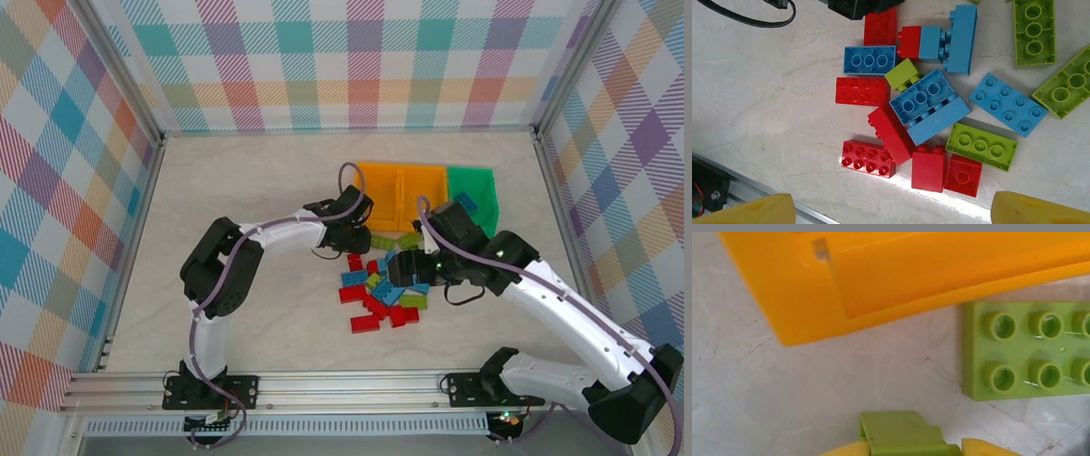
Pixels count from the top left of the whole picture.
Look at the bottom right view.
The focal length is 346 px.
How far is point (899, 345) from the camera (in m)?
0.112
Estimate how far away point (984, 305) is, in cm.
10.9
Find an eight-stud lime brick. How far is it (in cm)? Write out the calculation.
Position in the image: (1052, 349)
Edges: (1051, 302), (1056, 395)
Apparent span = √((1056 − 1051)² + (395 − 302)²) = 93 px
Physical span ≈ 3.1 cm
Distance from the camera = focal length × physical span ÷ apparent span = 346 × 3.1 ÷ 93 = 11.5 cm
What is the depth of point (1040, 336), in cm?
11.1
